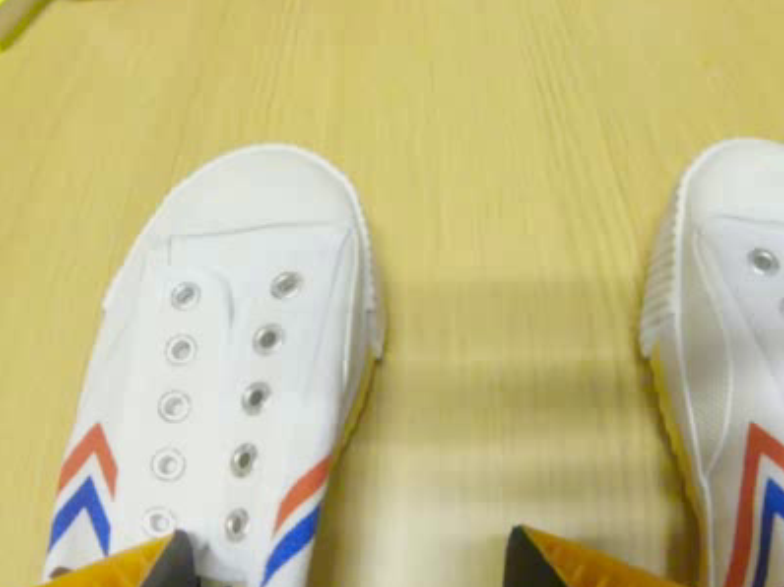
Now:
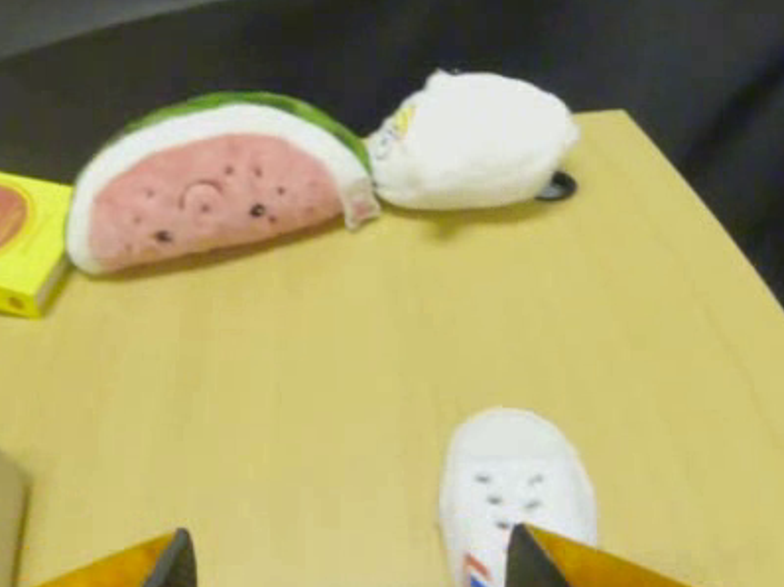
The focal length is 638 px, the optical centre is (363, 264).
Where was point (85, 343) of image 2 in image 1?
[51, 73]
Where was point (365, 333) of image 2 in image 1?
[479, 42]
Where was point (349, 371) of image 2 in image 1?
[457, 89]
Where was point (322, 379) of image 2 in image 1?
[411, 98]
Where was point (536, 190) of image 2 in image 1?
out of view
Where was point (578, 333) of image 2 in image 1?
out of view
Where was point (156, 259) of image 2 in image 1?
out of view
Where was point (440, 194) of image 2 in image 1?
out of view
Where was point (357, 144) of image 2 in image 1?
out of view
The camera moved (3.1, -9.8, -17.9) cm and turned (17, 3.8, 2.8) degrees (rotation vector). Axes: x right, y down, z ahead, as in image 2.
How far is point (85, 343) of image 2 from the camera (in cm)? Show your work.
Match in image 1: (51, 73)
Lens distortion: too large to triangulate
Depth ≈ 52.2 cm
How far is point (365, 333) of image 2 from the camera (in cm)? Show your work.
Match in image 1: (479, 42)
Lens distortion: too large to triangulate
Depth ≈ 49.4 cm
